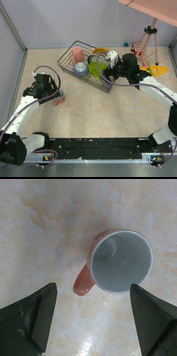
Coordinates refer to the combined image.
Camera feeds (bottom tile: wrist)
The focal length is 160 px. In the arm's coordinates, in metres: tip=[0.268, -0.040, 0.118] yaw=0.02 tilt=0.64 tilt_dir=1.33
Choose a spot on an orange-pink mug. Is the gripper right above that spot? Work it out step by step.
Orange-pink mug: at (121, 261)
Spot straight below the gripper: (79, 263)
Error right in the picture ≈ 0.056 m
Error up in the picture ≈ 0.009 m
Picture right, in the arm's axes = (cos(yaw), sin(yaw)) = (cos(0.02), sin(0.02)) = (1.000, 0.020)
Picture up, in the arm's axes = (-sin(yaw), cos(yaw)) = (-0.020, 1.000)
Move = error right × picture right + error up × picture up = 0.056 × (1.000, 0.020) + 0.009 × (-0.020, 1.000) = (0.056, 0.010) m
Target = tip + move = (0.268, -0.040) + (0.056, 0.010) = (0.324, -0.030) m
Distance to move = √(0.056² + 0.010²) = 0.057 m
Lined up (within 0.02 m)? 0.057 ≥ 0.02, so no
